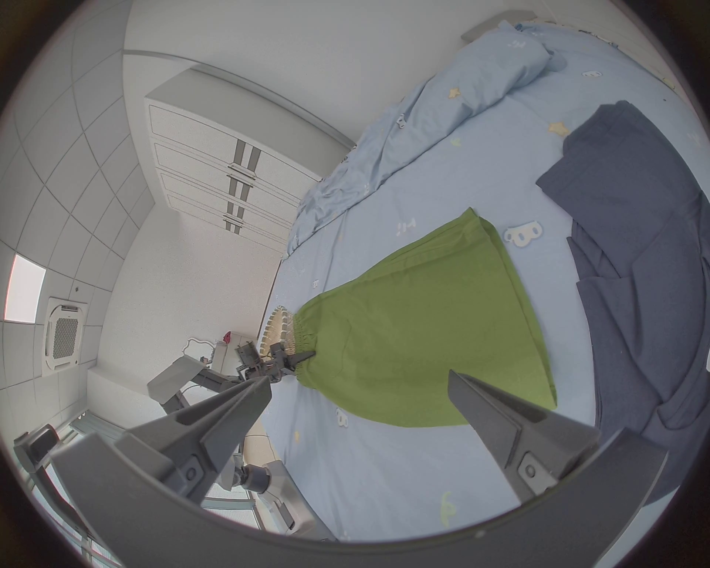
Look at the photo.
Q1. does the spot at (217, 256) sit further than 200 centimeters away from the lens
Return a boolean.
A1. True

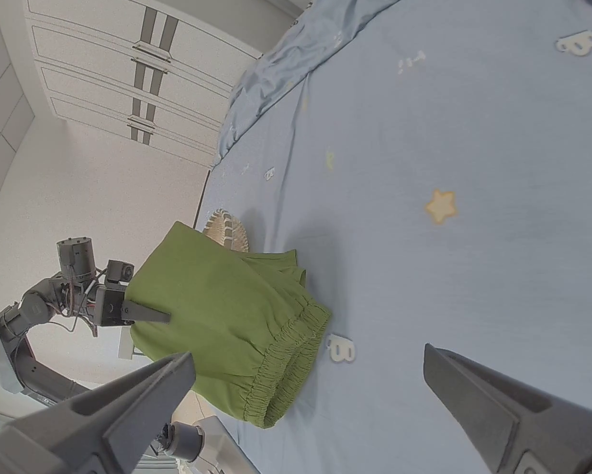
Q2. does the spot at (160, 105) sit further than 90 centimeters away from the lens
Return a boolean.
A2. True

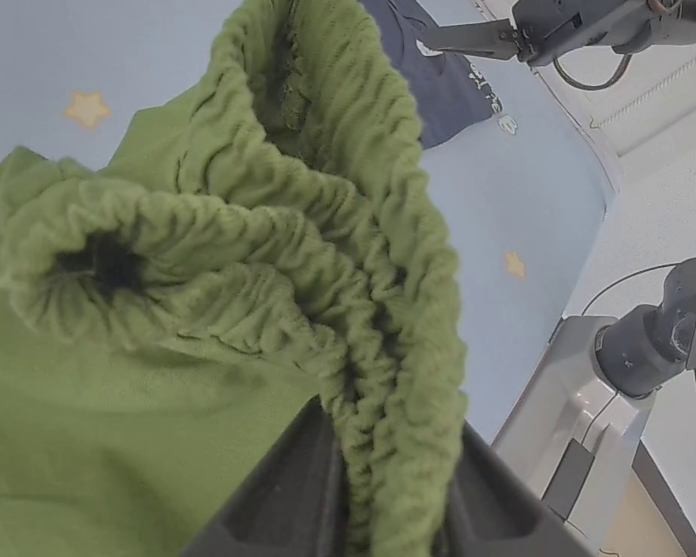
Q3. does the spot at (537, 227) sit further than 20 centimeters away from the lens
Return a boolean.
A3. True

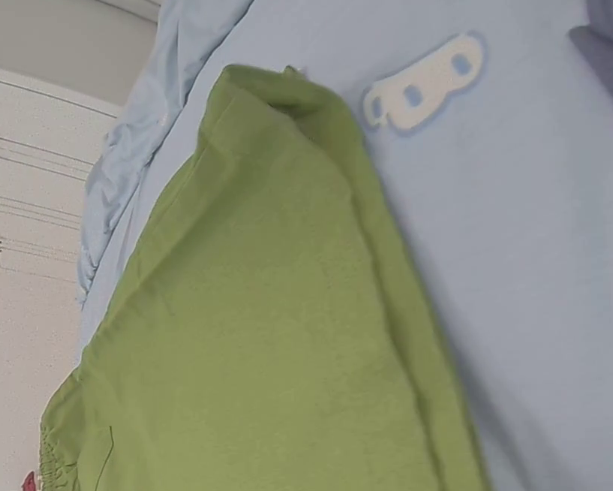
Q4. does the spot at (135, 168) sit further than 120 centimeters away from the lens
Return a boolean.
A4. False

